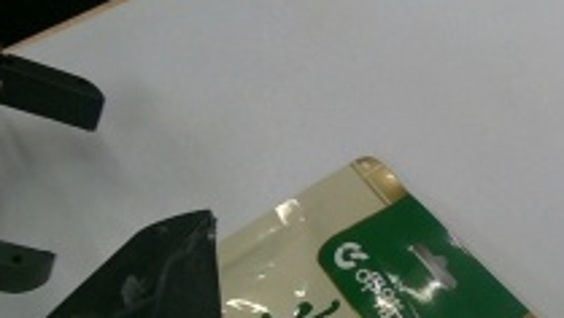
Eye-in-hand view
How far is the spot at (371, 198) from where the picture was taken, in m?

0.25 metres

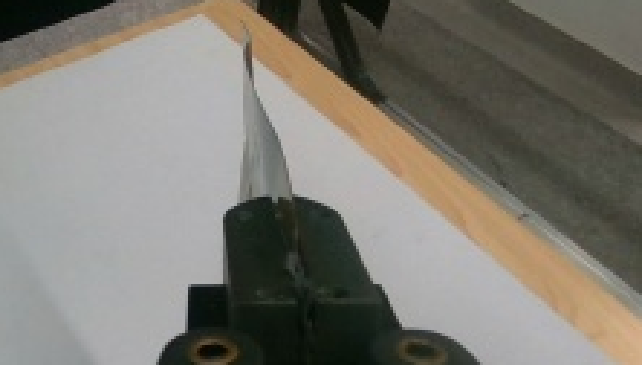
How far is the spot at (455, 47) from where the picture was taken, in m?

1.71 metres

